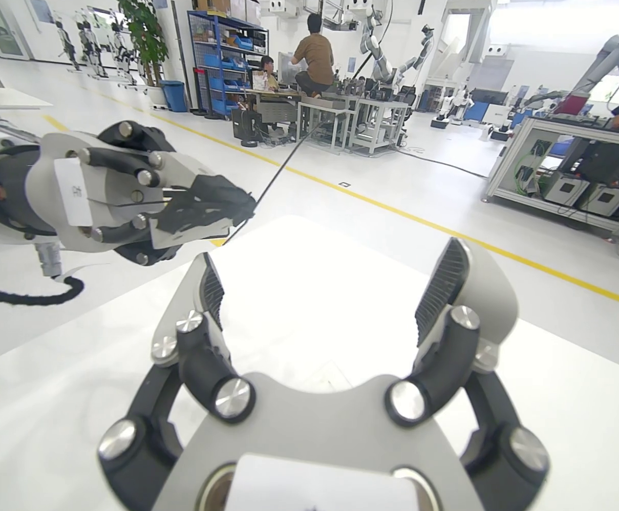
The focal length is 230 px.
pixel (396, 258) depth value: 1.674 meters.
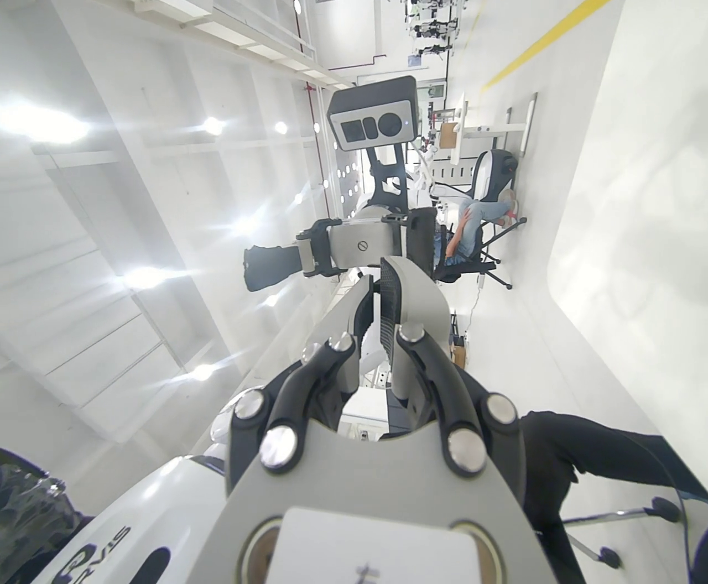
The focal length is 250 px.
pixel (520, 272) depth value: 2.196 meters.
